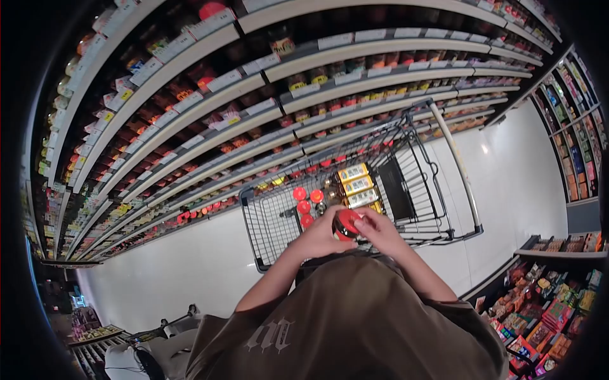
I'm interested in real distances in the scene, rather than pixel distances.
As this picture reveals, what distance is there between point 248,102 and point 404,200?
694mm

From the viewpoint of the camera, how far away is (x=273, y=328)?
235 mm

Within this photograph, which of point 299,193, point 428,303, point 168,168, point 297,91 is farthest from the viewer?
point 299,193

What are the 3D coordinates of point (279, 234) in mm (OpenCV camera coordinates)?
(-200, 221, 1008)

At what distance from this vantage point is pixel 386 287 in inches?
12.14

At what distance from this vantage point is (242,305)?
0.366 metres

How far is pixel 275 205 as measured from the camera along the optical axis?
1.028m

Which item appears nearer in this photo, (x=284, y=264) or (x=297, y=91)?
(x=284, y=264)

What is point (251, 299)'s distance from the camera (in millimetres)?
368

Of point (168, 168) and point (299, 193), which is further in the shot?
point (299, 193)

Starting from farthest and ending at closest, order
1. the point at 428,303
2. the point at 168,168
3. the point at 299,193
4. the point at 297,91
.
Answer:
the point at 299,193
the point at 168,168
the point at 297,91
the point at 428,303

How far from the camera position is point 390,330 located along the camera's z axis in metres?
0.201

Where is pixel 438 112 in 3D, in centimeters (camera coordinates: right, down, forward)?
(42.4, -28.1, 54.9)

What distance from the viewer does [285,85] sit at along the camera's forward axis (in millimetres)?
567

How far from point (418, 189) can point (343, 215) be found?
397mm

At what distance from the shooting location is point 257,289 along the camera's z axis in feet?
1.241

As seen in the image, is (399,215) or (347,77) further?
(399,215)

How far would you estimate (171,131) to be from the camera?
1.536 ft

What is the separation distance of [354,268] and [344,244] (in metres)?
0.057

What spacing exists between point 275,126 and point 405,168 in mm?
549

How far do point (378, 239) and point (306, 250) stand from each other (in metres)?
0.149

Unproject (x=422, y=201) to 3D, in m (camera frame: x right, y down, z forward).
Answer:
(0.385, 0.032, 0.645)

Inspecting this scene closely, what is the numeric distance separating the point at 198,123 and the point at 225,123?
0.097m
